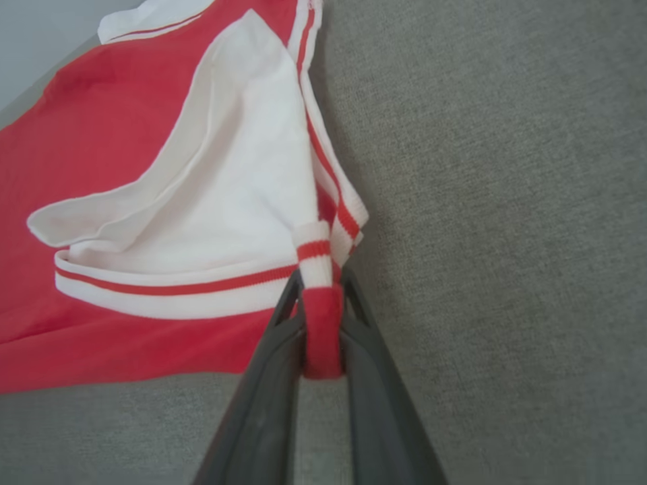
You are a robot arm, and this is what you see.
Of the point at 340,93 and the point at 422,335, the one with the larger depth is the point at 340,93.
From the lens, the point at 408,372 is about 10.9 cm away.
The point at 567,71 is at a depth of 11.1 cm.
